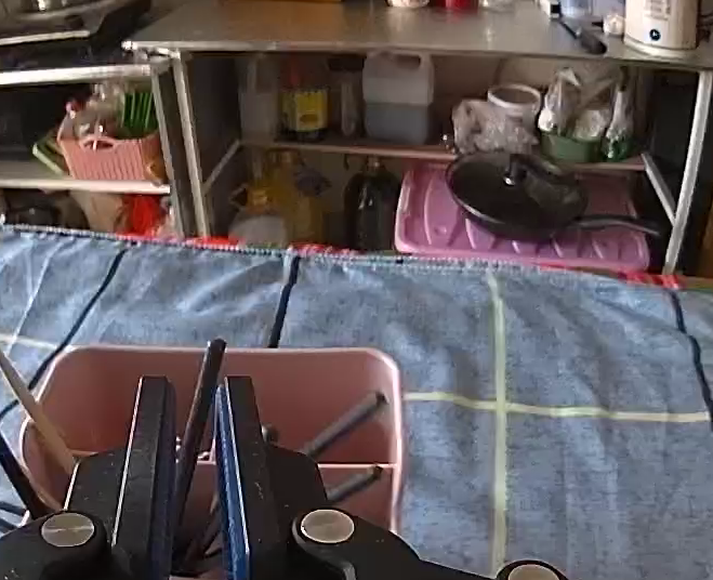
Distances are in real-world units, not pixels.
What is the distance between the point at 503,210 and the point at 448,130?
1.103 feet

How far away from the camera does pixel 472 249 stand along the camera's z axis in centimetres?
130.7

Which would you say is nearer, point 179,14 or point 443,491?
point 443,491

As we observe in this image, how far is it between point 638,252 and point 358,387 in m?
1.152

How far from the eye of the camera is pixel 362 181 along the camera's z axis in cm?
166.3

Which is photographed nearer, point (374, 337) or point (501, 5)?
point (374, 337)

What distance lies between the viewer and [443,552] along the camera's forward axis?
349mm

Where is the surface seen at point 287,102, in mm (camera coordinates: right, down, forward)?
(-153, -436, 1509)

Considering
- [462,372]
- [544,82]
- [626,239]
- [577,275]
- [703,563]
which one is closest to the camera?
[703,563]

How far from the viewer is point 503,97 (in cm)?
152.4

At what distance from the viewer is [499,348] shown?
19.09 inches

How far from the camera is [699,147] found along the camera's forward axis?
1117 mm

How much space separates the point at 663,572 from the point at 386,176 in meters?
1.381

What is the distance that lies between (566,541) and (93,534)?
339mm

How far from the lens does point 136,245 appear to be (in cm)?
59.9

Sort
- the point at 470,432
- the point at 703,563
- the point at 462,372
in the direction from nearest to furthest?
the point at 703,563
the point at 470,432
the point at 462,372

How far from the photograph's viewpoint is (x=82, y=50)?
3.881ft

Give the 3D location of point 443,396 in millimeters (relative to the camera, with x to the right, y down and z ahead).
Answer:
(60, 72, 449)

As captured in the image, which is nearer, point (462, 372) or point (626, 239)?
point (462, 372)

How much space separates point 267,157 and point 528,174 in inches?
25.83

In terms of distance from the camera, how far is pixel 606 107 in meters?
1.413

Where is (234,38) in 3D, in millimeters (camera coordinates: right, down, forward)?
(-212, -460, 1145)

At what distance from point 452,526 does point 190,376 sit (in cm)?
18.0
